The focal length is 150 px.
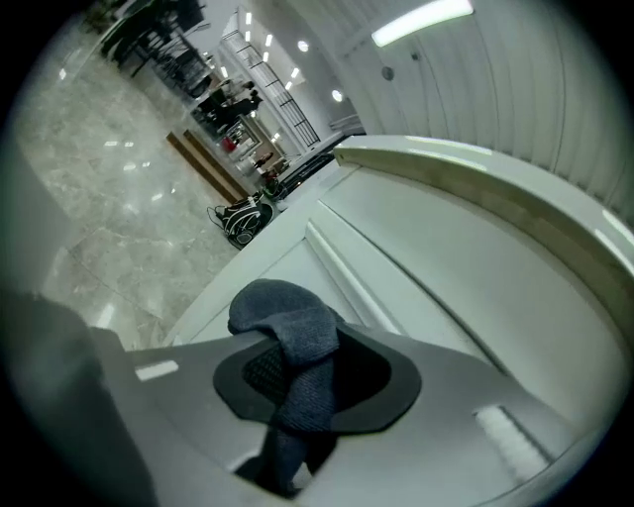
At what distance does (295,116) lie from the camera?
4.759 meters

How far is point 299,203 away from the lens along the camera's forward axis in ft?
0.781

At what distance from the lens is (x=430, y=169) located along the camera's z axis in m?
0.113

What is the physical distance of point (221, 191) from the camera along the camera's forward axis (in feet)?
4.952

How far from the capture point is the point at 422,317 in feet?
0.251

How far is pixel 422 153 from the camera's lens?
0.110 m

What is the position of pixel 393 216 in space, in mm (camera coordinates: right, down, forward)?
(69, -33, 130)

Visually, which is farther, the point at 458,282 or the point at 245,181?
the point at 245,181

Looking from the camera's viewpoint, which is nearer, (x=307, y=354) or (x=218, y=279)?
(x=307, y=354)

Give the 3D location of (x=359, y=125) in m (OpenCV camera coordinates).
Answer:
(1.339, -4.371, 4.168)

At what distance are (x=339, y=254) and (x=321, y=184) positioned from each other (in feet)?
0.502

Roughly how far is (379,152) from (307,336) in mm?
208

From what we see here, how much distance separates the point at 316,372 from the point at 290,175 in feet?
20.631

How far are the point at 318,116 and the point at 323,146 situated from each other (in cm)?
135.6

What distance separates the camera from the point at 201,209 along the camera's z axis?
1.002 meters

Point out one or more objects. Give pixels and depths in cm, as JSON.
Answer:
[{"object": "cloth", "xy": [292, 362], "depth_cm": 7.4}]

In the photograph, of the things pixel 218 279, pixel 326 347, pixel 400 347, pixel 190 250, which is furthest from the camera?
pixel 190 250

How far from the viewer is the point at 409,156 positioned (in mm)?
126
